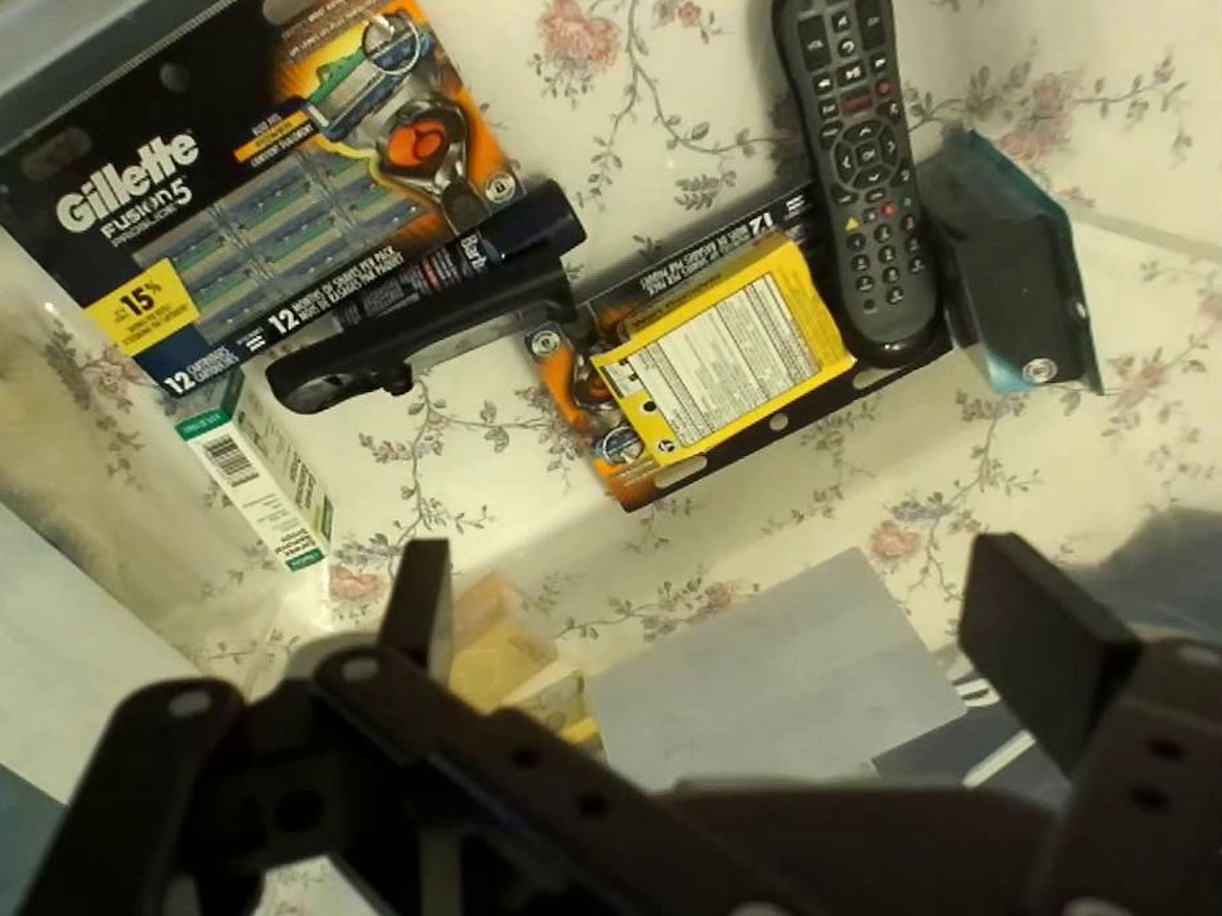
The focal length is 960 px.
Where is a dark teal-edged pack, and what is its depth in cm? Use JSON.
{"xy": [1013, 261], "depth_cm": 41.0}
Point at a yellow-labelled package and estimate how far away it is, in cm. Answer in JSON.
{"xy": [724, 348], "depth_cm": 46.6}
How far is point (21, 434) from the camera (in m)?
0.433
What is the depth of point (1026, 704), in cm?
14.1
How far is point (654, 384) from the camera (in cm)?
47.9
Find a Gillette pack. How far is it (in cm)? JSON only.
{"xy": [214, 197], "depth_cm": 41.9}
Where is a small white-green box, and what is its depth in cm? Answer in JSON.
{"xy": [252, 478], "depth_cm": 48.1}
